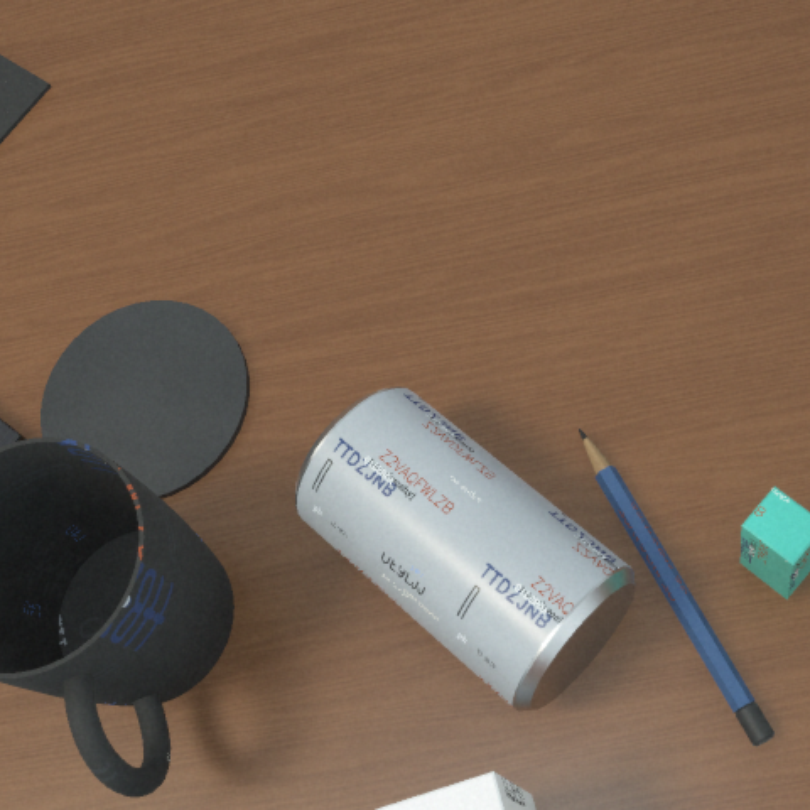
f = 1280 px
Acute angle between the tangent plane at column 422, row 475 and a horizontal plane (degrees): 12
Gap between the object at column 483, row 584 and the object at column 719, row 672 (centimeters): 1.6
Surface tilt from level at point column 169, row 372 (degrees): 0
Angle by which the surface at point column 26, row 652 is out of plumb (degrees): 4
